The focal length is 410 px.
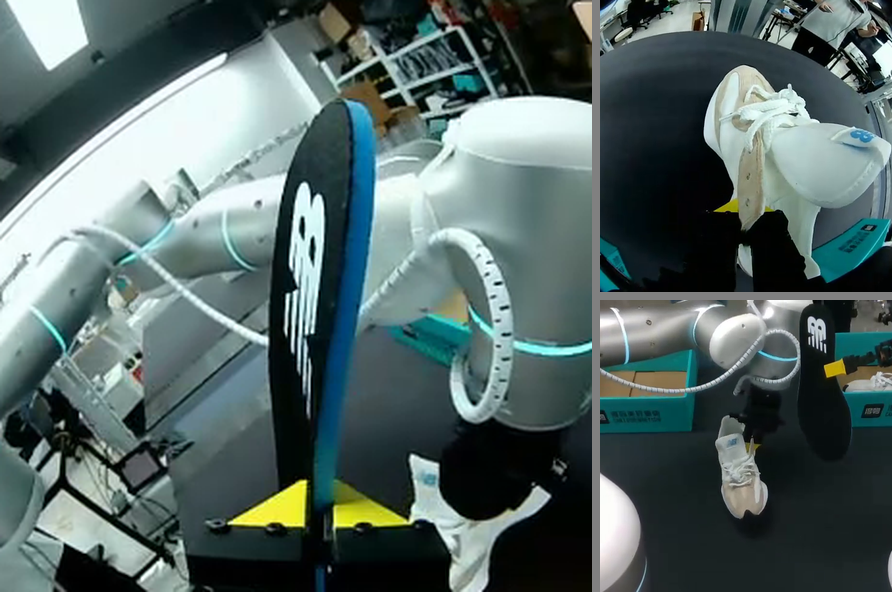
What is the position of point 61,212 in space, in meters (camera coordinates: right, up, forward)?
(-2.739, 1.016, 4.096)

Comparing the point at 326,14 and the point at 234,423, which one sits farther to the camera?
the point at 326,14

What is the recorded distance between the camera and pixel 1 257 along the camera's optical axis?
391.6 cm

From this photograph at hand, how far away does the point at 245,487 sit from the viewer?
78.8 centimetres

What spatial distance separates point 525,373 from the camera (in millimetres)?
198

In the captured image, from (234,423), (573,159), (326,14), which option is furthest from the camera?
(326,14)

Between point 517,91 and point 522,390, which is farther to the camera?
point 517,91

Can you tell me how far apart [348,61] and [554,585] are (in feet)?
17.475

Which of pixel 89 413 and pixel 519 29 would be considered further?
pixel 519 29

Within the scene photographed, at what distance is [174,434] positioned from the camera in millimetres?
1233

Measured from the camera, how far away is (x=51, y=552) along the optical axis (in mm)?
919

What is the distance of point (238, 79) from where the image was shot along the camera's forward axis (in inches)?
175.37

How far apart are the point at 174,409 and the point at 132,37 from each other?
451.0cm

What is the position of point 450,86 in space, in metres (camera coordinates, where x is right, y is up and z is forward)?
(1.394, 2.007, 3.242)

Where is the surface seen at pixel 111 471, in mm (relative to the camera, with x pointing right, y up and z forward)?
(-1116, -1007, 2060)

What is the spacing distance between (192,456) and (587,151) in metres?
1.086

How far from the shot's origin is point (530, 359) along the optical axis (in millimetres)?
192

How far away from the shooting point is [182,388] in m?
1.412

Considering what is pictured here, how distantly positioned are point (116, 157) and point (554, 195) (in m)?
4.887

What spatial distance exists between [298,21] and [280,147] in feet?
6.229

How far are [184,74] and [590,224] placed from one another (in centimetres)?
510.7

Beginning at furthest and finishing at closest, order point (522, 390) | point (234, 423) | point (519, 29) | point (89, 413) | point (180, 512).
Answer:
point (519, 29) > point (89, 413) > point (234, 423) > point (180, 512) > point (522, 390)

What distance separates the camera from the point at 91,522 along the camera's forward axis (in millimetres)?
2536
